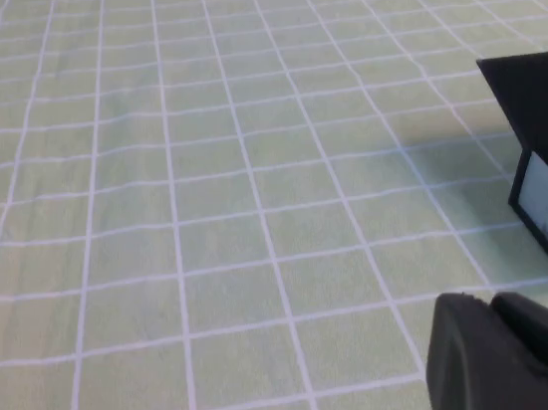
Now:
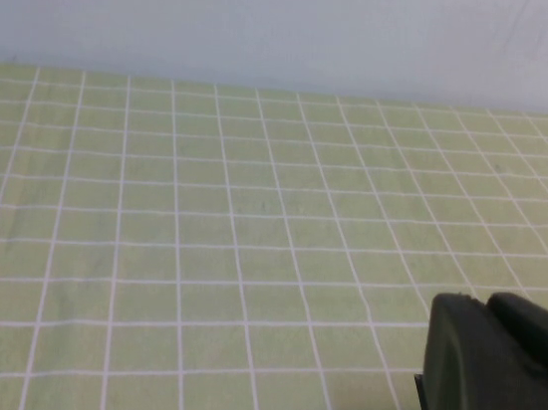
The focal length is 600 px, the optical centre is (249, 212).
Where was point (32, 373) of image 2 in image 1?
[98, 153]
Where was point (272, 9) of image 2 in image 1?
out of view
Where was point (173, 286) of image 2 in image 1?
[221, 82]
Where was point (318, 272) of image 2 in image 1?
[364, 53]
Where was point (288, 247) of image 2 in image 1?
[329, 41]
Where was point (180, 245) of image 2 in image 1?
[221, 55]
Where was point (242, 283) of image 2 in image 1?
[288, 70]
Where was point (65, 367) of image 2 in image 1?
[128, 146]
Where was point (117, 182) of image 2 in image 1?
[150, 24]
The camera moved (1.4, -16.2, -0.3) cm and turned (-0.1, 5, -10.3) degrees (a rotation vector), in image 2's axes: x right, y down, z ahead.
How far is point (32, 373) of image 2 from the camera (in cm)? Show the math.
Same point in image 1: (98, 153)
Lens distortion: small
Without the rotation = (98, 153) rotated by (0.1, -5, 10.3) degrees = (55, 119)
Parallax in y = 119 - 373 = -254 px
Pixels from centre = 119 - 212 = -93 px
Depth = (focal length * move down - pixels from centre * move ahead) / parallax = (600 * (-16.2) - (-93) * (-0.3)) / (-254) = (-9720 - 27.9) / (-254) = -9747.9 / (-254) = 38.4 cm
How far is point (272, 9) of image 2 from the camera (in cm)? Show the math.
Same point in image 1: out of view, so can't triangulate
Depth by eye ≈ 64.8 cm
